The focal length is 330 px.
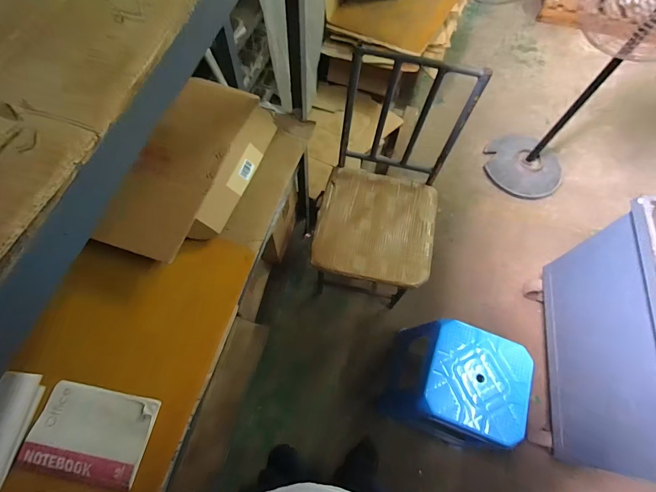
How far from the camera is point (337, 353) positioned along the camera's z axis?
138.1 cm

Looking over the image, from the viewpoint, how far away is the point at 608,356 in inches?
37.38

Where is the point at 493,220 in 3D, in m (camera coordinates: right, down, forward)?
(0.803, -0.121, 1.616)

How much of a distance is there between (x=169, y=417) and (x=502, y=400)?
0.846 metres

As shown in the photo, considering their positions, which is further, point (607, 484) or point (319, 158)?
point (319, 158)

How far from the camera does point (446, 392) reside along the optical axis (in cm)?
92.9

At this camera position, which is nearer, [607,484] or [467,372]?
[467,372]

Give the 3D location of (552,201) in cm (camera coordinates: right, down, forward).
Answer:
(112.5, -22.5, 167.1)

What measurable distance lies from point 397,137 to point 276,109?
885 mm

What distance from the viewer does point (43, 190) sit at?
0.231 metres

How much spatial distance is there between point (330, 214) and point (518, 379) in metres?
0.734

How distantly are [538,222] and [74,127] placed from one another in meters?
1.793

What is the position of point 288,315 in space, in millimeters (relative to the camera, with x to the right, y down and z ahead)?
(-162, 286, 1364)

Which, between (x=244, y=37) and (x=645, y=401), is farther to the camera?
(x=244, y=37)

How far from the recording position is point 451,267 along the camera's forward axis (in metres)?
1.557

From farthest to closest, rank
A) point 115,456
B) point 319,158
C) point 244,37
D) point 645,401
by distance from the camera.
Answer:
1. point 319,158
2. point 244,37
3. point 645,401
4. point 115,456

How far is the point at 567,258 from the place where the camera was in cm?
118.5

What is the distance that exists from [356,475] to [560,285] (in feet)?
3.232

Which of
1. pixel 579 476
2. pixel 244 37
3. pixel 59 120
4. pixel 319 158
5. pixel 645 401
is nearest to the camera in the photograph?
pixel 59 120

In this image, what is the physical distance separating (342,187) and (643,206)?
2.796 feet

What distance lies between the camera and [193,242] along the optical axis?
72.4cm

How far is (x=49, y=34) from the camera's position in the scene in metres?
0.295

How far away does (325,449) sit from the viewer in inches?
49.12
